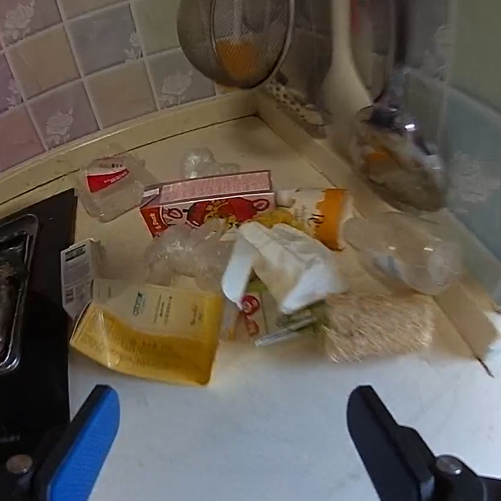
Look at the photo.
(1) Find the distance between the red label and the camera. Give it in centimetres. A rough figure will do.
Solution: 45 cm
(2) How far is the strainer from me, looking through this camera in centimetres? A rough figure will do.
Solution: 26 cm
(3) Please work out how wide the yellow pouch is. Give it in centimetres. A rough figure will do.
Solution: 11 cm
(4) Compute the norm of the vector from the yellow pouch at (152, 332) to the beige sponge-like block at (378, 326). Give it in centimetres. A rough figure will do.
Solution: 18 cm
